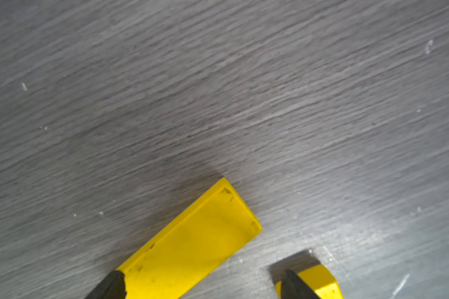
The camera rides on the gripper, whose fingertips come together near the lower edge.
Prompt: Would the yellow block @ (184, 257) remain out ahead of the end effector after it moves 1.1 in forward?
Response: No.

